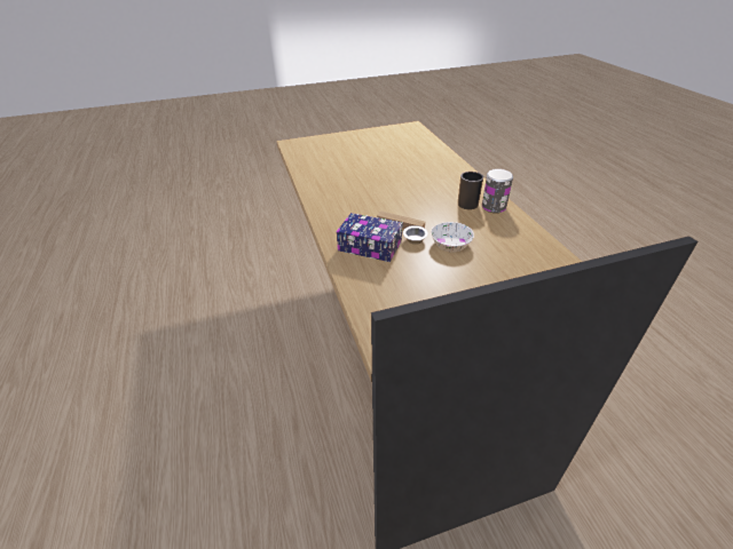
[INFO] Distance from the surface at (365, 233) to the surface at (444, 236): 0.236 metres
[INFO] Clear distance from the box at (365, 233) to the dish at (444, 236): 0.077 metres
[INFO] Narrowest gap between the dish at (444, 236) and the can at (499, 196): 0.150 metres
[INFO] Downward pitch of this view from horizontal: 40°
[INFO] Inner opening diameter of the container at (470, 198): 0.060 metres
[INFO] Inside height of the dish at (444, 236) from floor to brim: 0.029 metres
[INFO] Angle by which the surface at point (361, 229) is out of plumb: 89°
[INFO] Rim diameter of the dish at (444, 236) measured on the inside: 0.110 metres
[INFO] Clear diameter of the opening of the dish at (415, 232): 0.056 metres
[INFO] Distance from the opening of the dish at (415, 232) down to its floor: 0.017 metres
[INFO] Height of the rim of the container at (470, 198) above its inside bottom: 0.092 metres
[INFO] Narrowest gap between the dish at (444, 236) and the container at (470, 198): 0.134 metres
